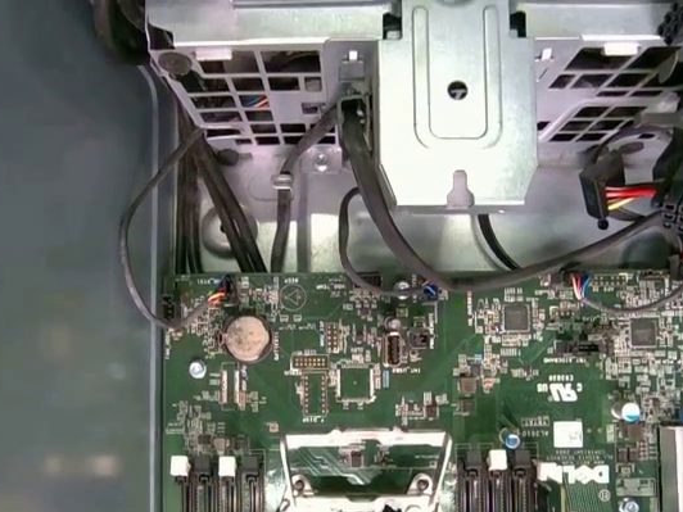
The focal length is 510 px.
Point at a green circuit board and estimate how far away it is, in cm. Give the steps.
Location: (478, 368)
Opposite edges: (163, 442), (656, 445)
Apparent size = sqrt((656 - 163)**2 + (445 - 442)**2) = 493 px
Actual size ~ 22.4 cm
Distance from the camera = focal length * actual size / apparent size = 510 * 22.4 / 493 = 23.2 cm
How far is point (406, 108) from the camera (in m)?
0.155
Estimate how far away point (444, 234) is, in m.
0.248
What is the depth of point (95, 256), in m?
0.179
